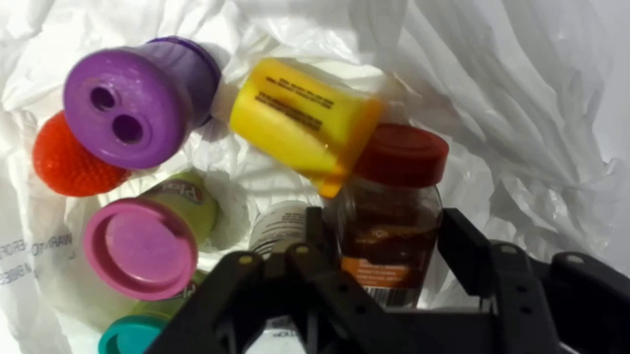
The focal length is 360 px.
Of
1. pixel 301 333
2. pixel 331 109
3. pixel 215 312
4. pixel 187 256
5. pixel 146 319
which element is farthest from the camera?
pixel 146 319

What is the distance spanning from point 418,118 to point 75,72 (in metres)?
0.141

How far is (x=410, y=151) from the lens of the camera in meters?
0.145

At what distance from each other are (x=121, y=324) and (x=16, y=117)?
113 mm

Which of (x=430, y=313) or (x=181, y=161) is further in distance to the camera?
(x=181, y=161)

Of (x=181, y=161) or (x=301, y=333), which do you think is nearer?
(x=301, y=333)

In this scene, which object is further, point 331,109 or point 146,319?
point 146,319

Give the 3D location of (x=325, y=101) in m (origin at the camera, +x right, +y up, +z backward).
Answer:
(0.004, 0.030, -0.140)

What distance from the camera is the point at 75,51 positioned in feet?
0.552

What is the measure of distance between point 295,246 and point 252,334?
1.22 inches

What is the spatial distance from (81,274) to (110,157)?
3.42 inches

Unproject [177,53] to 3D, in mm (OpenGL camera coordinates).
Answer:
(-58, 52, -150)

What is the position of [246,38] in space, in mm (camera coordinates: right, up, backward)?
(-31, 64, -163)

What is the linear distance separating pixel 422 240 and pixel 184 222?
0.103 m

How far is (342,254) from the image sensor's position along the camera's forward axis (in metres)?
0.159

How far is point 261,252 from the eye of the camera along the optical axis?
0.156 m

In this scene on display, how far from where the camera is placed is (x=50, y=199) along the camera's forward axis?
7.01 inches

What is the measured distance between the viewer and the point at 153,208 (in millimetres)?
154

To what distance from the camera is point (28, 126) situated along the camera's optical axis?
0.577 feet

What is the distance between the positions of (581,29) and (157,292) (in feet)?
0.734

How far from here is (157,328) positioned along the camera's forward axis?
181 millimetres

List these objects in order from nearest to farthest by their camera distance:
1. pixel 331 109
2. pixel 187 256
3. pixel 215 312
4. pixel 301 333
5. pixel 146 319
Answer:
pixel 215 312 < pixel 301 333 < pixel 331 109 < pixel 187 256 < pixel 146 319

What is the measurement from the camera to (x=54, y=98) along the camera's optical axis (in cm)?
17.4
